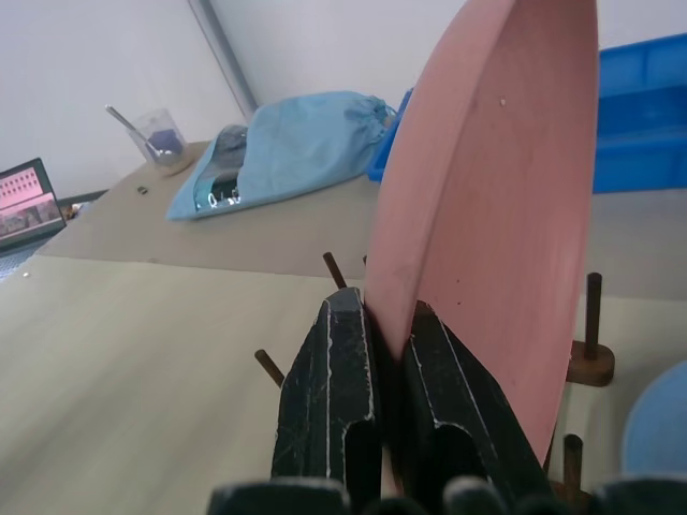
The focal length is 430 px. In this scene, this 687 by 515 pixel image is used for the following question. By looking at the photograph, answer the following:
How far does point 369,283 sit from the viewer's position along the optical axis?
7.7 cm

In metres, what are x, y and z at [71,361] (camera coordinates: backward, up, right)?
(-0.495, -0.120, -0.311)

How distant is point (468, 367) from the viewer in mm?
67

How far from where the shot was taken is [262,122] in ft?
2.309

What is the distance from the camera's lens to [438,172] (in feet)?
0.218

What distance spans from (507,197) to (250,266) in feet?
1.336

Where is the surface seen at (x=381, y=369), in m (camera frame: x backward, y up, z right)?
(-0.072, -0.019, 0.008)

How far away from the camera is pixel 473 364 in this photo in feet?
0.222

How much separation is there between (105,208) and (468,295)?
889 mm

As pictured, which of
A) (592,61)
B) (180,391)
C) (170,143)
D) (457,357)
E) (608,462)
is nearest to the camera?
(457,357)

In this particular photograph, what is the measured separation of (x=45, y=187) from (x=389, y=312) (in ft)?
4.455

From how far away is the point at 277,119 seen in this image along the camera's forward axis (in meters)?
0.699

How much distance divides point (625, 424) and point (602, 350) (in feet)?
0.147

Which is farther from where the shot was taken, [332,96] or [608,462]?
[332,96]

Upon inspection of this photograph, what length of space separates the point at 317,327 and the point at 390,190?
0.028 meters

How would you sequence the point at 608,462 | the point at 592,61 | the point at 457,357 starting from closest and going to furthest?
1. the point at 457,357
2. the point at 592,61
3. the point at 608,462

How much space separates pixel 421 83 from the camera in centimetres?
8.1

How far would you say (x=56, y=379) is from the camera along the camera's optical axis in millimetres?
478

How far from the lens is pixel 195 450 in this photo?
0.350 meters

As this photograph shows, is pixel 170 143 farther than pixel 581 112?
Yes

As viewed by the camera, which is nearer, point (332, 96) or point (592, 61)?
point (592, 61)

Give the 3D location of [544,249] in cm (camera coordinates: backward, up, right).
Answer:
(-19.5, 0.4, 9.7)

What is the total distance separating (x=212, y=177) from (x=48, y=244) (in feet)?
1.345
